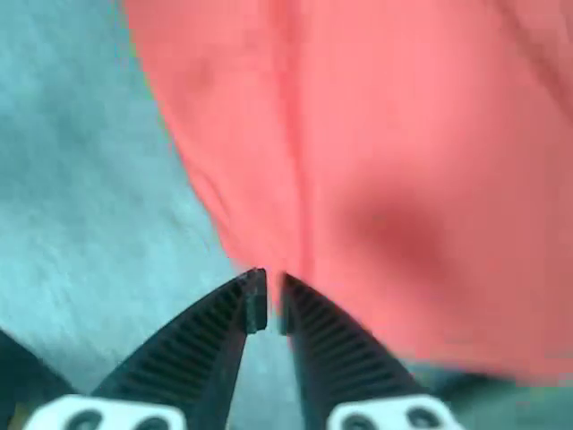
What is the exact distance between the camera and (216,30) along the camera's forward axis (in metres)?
0.18

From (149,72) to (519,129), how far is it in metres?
0.17

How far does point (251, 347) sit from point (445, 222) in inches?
5.33

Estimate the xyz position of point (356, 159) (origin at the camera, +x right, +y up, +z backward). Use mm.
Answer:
(30, 27, -196)

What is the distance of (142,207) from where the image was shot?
0.21m

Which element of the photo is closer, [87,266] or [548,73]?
[548,73]

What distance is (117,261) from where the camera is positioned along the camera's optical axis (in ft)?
0.73

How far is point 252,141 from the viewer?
19.7cm

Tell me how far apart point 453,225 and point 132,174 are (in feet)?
0.54

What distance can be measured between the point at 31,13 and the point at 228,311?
0.529 feet

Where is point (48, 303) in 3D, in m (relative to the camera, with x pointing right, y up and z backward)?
(-0.142, -0.051, -0.234)

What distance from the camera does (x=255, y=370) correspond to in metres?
0.25

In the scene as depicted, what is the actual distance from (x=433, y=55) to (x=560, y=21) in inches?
2.14

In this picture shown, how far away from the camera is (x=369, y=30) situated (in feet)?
0.58

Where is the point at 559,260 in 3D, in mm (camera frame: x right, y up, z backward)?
(141, -24, -216)

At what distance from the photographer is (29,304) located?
0.767 ft

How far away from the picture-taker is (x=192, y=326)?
10.2 cm

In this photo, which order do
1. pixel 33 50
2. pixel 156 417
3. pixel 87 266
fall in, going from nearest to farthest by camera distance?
pixel 156 417
pixel 33 50
pixel 87 266

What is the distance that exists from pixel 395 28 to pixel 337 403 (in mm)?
157

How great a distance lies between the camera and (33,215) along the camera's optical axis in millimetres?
212

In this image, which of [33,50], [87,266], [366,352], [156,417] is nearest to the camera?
[156,417]

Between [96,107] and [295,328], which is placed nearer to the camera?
[295,328]
